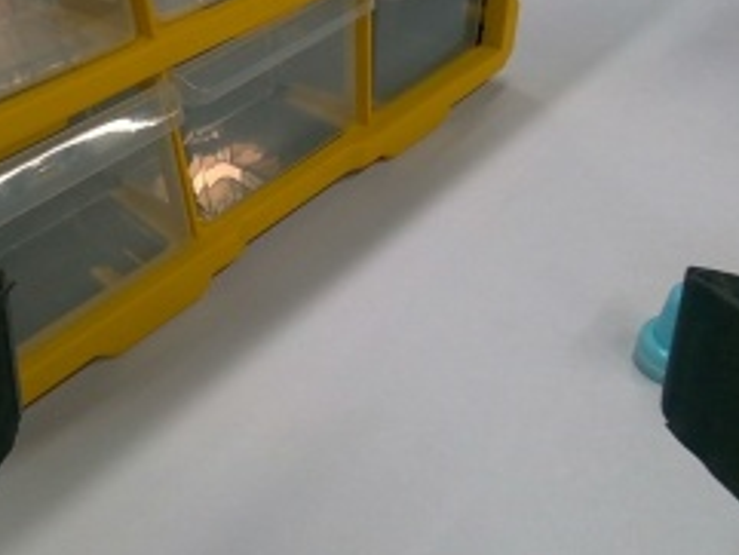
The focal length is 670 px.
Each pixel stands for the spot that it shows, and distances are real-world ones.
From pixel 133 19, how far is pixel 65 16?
0.086ft

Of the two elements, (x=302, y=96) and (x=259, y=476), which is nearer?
(x=259, y=476)

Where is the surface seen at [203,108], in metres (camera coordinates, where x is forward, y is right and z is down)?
(0.266, -0.068, -0.070)

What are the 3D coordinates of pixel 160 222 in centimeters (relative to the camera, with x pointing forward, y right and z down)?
(27.0, -8.8, -2.3)

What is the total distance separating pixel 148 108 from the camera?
0.228 m

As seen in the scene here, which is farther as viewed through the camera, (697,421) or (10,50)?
(10,50)

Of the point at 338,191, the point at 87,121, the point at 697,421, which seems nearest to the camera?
the point at 697,421

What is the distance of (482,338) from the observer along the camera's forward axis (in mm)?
288

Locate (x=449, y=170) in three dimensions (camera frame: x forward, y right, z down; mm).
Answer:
(374, 42, -59)

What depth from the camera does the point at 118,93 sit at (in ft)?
0.752

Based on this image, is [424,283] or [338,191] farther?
[338,191]

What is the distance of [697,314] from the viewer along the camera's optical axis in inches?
3.25

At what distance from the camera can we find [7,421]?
8.2cm

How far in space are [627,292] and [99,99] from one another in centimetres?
23.4

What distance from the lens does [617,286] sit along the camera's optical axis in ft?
1.023

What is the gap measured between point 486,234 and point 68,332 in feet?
0.653

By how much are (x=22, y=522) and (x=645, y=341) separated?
23.9 cm

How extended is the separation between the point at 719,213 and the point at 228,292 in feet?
0.791

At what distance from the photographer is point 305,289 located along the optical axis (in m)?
0.306

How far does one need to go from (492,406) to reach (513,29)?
0.268 meters

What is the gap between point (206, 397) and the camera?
262 mm

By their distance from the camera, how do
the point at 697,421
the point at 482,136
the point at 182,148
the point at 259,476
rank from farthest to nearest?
1. the point at 482,136
2. the point at 182,148
3. the point at 259,476
4. the point at 697,421

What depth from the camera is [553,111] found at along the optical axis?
42.0 centimetres
